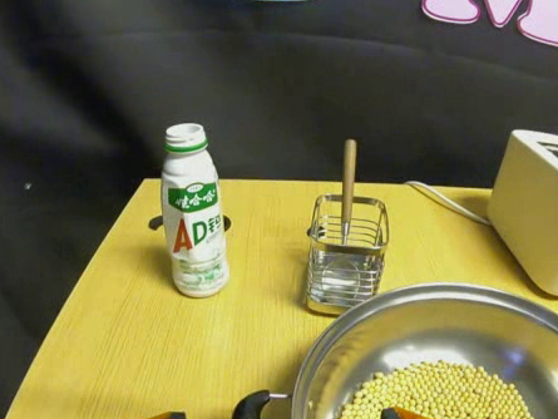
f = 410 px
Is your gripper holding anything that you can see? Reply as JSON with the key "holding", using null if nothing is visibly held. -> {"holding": null}
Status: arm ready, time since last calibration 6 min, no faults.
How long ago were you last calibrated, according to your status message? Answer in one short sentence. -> I was last calibrated 6 minutes ago.
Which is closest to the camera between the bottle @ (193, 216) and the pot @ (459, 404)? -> The pot.
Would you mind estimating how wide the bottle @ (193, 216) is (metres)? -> Roughly 0.056 m.
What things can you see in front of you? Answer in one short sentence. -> I see a white bottle, a wire basket with a wooden-handled utensil, a metal pan of yellow beans and a white appliance on a wooden table.
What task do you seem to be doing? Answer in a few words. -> Possibly a kitchen task with beans.
